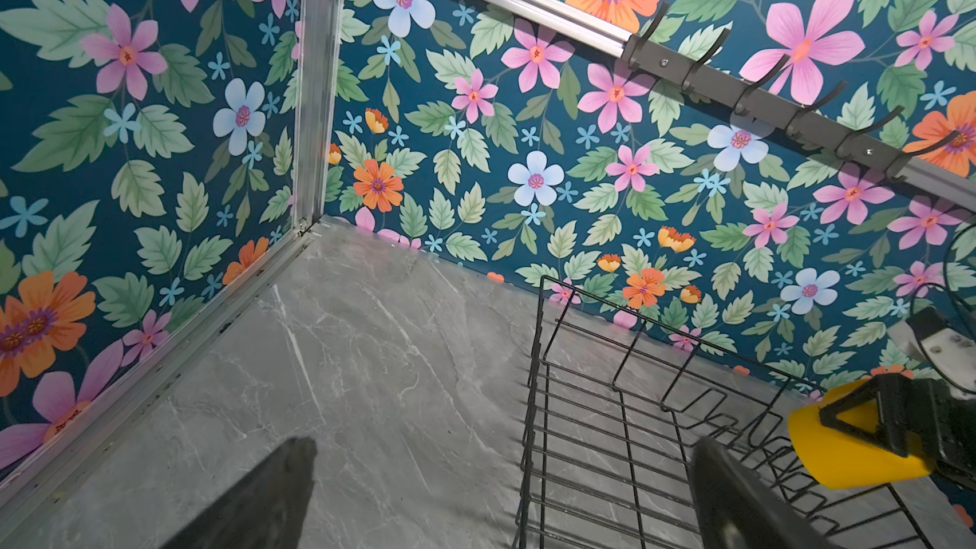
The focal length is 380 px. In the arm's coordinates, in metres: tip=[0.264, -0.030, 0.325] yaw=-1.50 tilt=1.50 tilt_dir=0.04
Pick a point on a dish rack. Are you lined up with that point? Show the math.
Dish rack: pixel (606, 514)
Going straight down, the gripper lands: below the image
Offset right in the image ≈ 0.238 m
Offset up in the image ≈ 0.160 m
Image right, in the arm's axes = (cos(yaw), sin(yaw)) = (cos(-1.50), sin(-1.50)) = (0.071, -0.997)
Image up, in the arm's axes = (-sin(yaw), cos(yaw)) = (0.997, 0.071)
Move = offset right * image right + offset up * image up = 0.238 * (0.071, -0.997) + 0.160 * (0.997, 0.071) = (0.176, -0.226) m
New position = tip + move = (0.264, -0.030) + (0.176, -0.226) = (0.440, -0.256) m
Distance to move = sqrt(0.176^2 + (-0.226)^2) = 0.286 m
Lined up (within 0.02 m)? 0.286 >= 0.02, so no
